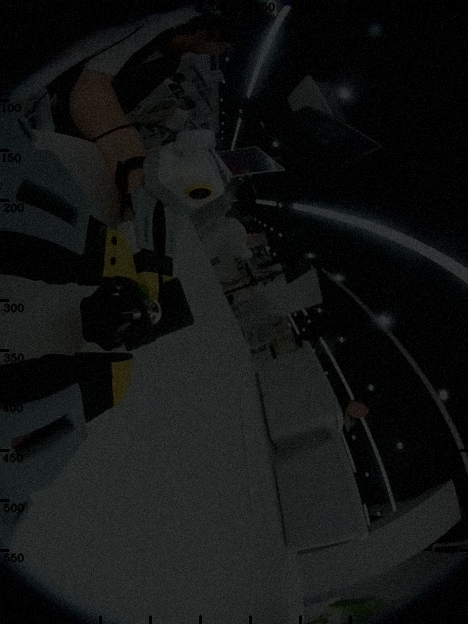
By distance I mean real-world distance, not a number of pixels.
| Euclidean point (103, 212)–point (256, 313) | 346 centimeters |
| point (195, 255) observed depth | 55 centimeters |
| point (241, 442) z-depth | 37 centimeters |
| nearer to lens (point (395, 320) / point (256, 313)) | point (395, 320) |
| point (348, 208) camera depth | 244 centimeters |
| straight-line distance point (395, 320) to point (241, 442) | 332 centimeters |
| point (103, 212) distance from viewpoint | 17 centimeters |
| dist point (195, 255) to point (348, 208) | 309 centimeters |
